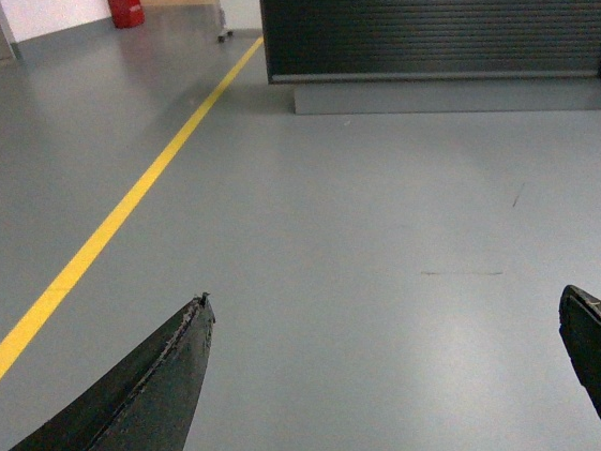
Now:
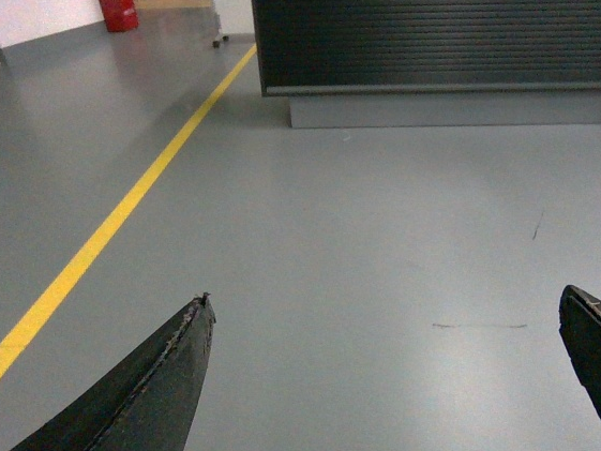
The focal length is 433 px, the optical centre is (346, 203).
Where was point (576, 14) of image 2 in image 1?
[559, 7]
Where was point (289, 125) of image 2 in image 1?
[293, 112]
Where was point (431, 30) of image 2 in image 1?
[425, 22]
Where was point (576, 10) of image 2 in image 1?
[559, 3]
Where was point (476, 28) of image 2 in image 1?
[467, 20]
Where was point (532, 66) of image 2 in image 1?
[519, 56]
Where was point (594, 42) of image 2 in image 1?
[576, 33]
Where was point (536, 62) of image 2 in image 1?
[522, 52]
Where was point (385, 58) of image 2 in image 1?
[383, 48]
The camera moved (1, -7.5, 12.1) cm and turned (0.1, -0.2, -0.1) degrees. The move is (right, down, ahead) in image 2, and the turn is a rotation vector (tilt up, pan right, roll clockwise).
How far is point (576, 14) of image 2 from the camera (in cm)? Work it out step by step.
Match in image 1: (559, 7)
Lens distortion: small
Without the rotation = (559, 7) rotated by (-0.1, 0.2, 0.1) degrees = (561, 8)
Shift in x = 561 − 576 = -15 px
Pixels from centre = 561 − 346 = 215 px
Depth = (focal length × move right − pixels from centre × move ahead) / shift = (433 × 1 − 215 × 12.1) / (-15) = (433 − 2601.5) / (-15) = -2168.5 / (-15) = 144.6 cm
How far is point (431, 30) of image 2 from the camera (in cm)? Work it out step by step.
Match in image 1: (425, 22)
Lens distortion: small
Without the rotation = (425, 22) rotated by (-0.1, 0.2, 0.1) degrees = (427, 23)
Shift in y = 23 − 30 = -7 px, too small to triangulate
Depth by eye ≈ 147.1 cm
